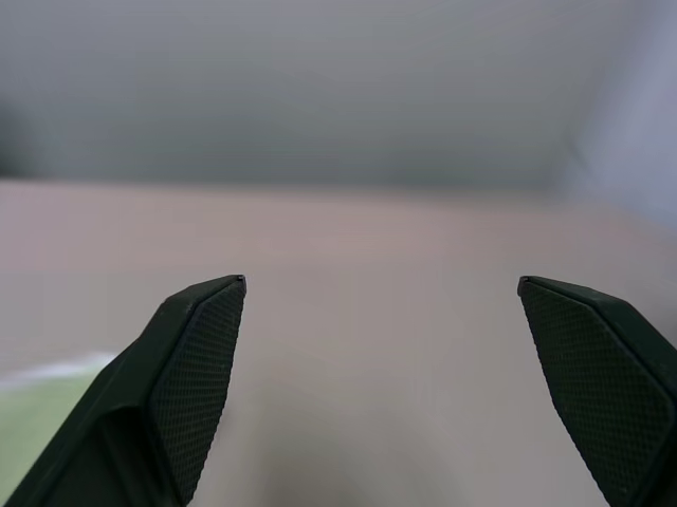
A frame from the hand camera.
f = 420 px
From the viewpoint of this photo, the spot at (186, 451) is 2.7 inches away.
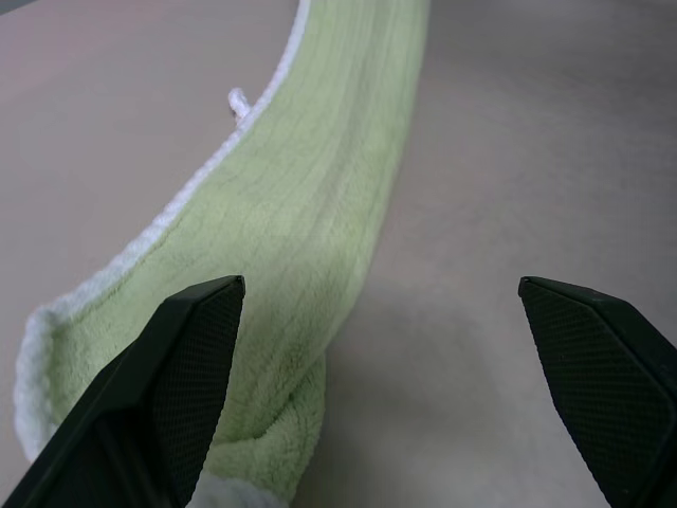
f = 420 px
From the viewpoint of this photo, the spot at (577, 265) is 7.0 inches away.
